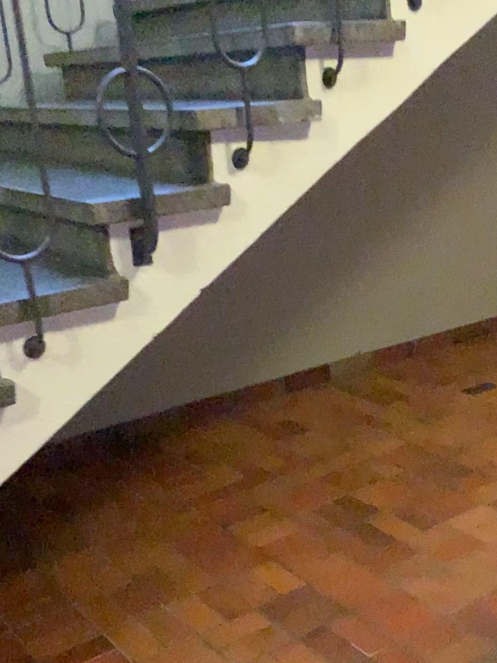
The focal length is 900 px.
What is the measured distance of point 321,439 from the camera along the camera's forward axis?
3900mm

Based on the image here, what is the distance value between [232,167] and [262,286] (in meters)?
2.21

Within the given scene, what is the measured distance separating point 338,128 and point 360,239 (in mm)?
2393

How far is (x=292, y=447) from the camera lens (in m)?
3.84

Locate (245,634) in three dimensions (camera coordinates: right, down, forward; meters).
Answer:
(-0.01, 0.88, 2.57)

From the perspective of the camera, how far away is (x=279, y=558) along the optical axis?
2.97m

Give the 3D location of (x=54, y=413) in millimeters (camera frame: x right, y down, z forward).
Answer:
(-429, 182, 2017)

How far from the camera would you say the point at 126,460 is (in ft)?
12.6

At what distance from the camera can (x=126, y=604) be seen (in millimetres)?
2773

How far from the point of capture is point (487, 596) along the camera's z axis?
2.65m

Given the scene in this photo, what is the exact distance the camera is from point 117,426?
417 cm

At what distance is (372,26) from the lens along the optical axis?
2.36 metres

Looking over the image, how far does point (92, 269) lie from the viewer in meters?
2.14

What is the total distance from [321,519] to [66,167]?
4.91 ft

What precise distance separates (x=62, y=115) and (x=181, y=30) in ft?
1.52

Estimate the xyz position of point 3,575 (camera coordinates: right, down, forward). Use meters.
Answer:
(-0.81, 0.81, 3.00)

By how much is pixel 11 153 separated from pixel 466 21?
138 cm
